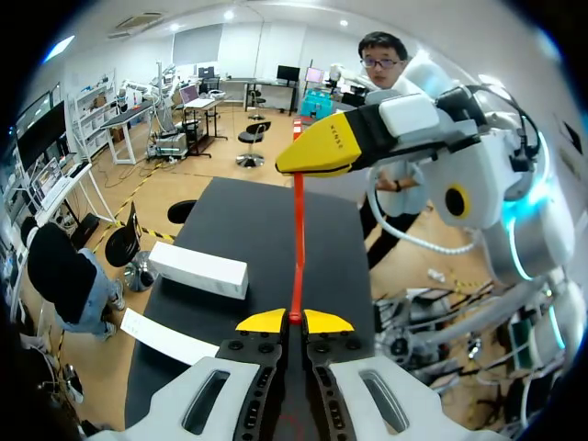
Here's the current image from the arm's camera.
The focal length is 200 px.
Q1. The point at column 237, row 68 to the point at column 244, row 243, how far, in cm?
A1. 518.8cm

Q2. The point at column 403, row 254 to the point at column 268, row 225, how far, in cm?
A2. 163.2cm

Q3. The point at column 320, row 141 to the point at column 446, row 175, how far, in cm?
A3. 10.4cm

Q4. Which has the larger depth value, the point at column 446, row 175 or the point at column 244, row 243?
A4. the point at column 244, row 243

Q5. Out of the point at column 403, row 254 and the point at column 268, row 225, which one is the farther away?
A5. the point at column 403, row 254

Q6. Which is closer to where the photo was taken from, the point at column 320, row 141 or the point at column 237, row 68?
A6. the point at column 320, row 141

